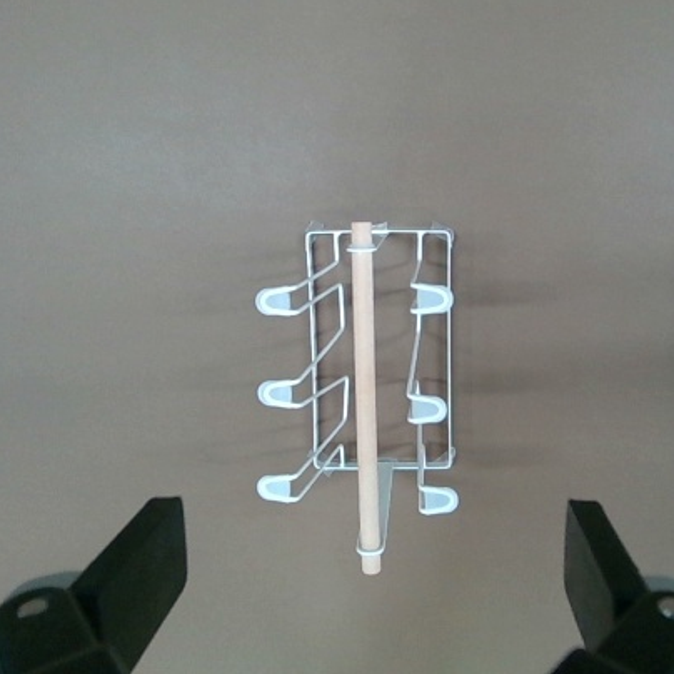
- side offset from the fingertips to the wooden rod located at x=361, y=229 (mm; positive means left): 25
- the wooden rod located at x=361, y=229 distance along gripper axis (mm): 264
- Wrist-cam up/down from the gripper's centerline toward the wooden rod located at x=361, y=229: up
